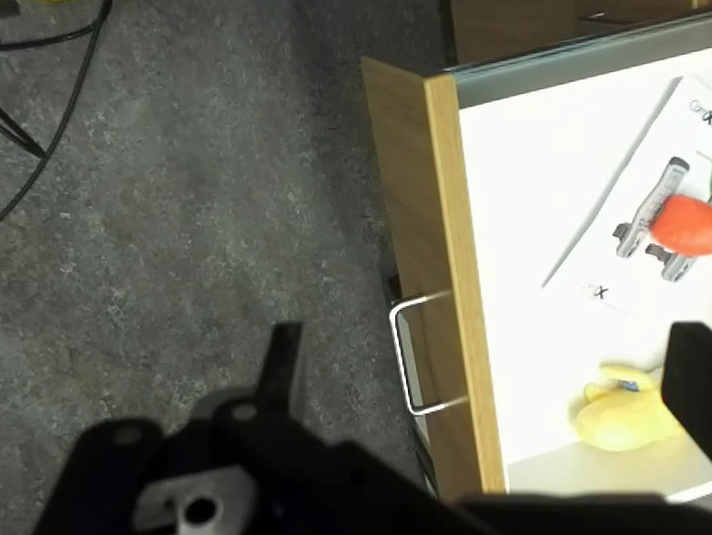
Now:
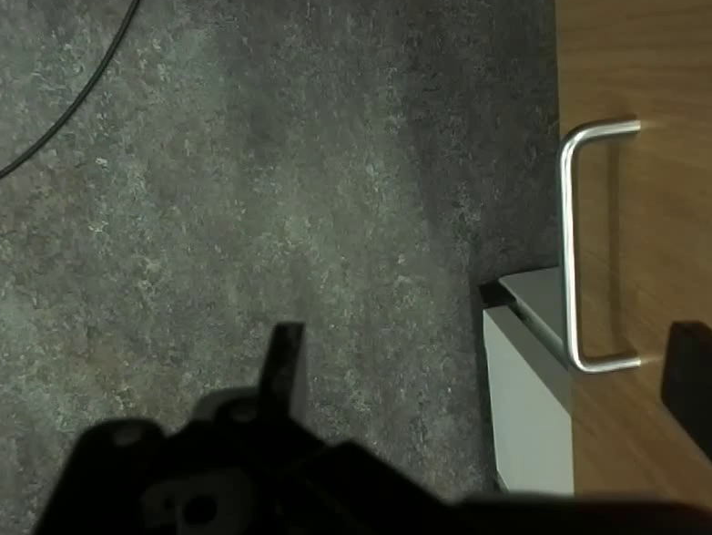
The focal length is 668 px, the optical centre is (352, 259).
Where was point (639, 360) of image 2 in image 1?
[441, 406]
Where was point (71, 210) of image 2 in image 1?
[44, 257]
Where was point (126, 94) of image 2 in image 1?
[79, 158]
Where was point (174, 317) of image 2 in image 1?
[142, 332]
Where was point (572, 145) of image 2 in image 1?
[392, 312]
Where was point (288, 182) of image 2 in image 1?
[224, 214]
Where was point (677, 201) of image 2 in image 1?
[440, 342]
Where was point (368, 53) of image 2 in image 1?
[278, 105]
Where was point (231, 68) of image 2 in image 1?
[166, 129]
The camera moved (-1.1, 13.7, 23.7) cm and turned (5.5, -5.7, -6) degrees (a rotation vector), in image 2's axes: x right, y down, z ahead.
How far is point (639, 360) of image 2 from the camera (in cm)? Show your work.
Same point in image 1: (441, 406)
Lens distortion: small
Corrected for the turn = (441, 406) rotated by (-5.5, 5.7, 6) degrees = (493, 491)
Shift in x = 493 − 639 = -146 px
Pixels from centre = 493 − 352 = 141 px
Depth = (focal length × move right − pixels from centre × move ahead) / shift = (668 × (-1.1) − 141 × 23.7) / (-146) = (-734.8 − 3341.7) / (-146) = -4076.5 / (-146) = 27.9 cm
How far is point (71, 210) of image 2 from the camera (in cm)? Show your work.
Same point in image 1: (44, 257)
Lens distortion: small
Corrected for the turn = (44, 257) rotated by (-5.5, 5.7, 6) degrees = (119, 292)
Shift in y = 292 − 210 = 82 px
Pixels from centre = 292 − 259 = 33 px
Depth = (focal length × move down − pixels from centre × move ahead) / shift = (668 × 13.7 − 33 × 23.7) / 82 = (9151.6 − 782.1) / 82 = 8369.5 / 82 = 102.1 cm
